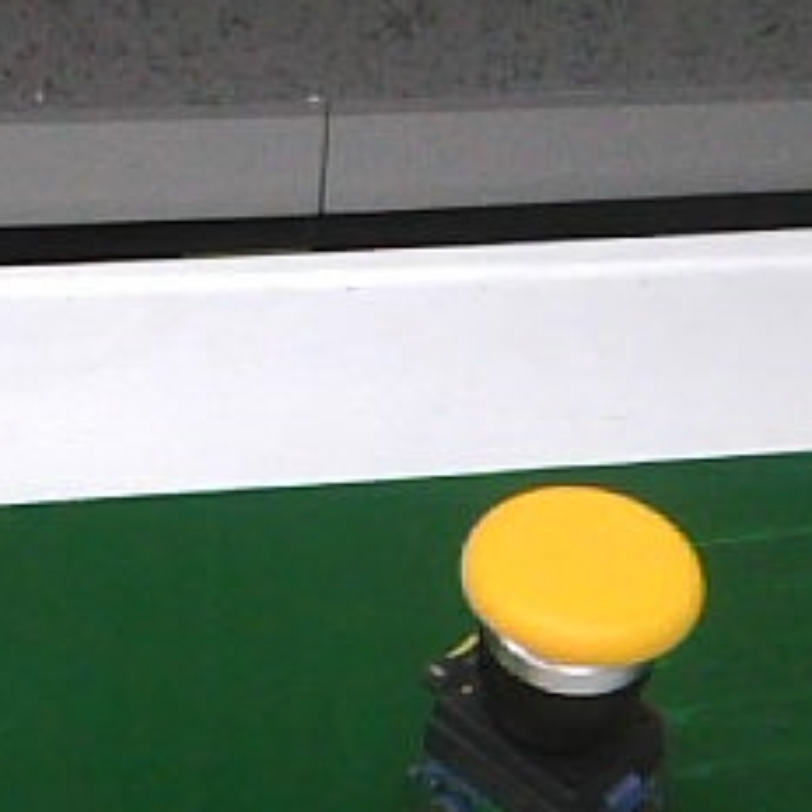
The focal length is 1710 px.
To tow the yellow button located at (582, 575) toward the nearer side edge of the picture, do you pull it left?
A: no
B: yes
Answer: A
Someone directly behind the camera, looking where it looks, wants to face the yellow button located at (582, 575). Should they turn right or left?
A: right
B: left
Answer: A
